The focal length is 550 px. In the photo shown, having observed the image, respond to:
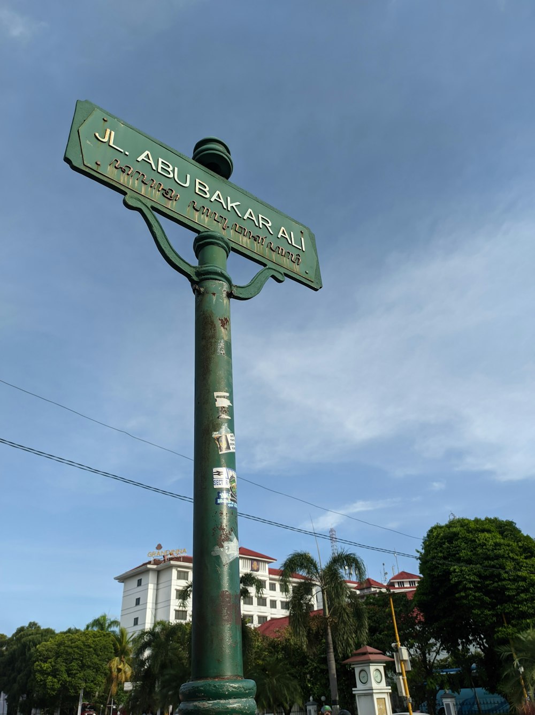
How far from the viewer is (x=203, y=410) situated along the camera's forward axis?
11.0 ft

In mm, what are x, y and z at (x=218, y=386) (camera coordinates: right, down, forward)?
(-309, 184, 3445)

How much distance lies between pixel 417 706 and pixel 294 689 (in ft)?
42.2

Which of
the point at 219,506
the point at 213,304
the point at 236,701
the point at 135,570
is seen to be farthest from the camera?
the point at 135,570

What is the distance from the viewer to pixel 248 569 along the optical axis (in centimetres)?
6256

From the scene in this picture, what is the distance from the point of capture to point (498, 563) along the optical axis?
86.3ft

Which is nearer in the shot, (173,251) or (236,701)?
(236,701)

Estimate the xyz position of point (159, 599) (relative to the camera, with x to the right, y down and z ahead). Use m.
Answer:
(-11.55, 25.94, 58.41)

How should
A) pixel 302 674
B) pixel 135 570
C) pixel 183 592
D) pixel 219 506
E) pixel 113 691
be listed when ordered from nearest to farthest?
pixel 219 506, pixel 183 592, pixel 302 674, pixel 113 691, pixel 135 570

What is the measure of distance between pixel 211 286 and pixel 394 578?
240 ft

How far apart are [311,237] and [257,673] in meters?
22.1

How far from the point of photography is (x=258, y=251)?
4.70 meters

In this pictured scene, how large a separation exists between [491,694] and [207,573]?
37258mm

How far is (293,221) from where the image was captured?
528 cm

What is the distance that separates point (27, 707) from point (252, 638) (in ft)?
109

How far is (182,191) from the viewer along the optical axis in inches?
169

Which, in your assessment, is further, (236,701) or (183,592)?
(183,592)

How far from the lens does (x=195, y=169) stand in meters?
4.49

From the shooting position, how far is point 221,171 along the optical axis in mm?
4762

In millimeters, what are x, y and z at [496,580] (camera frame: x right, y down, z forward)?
(10849, 10595, 25859)

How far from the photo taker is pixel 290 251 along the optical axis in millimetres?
5070

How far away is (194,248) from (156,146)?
0.91 metres

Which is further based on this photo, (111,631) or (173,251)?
(111,631)
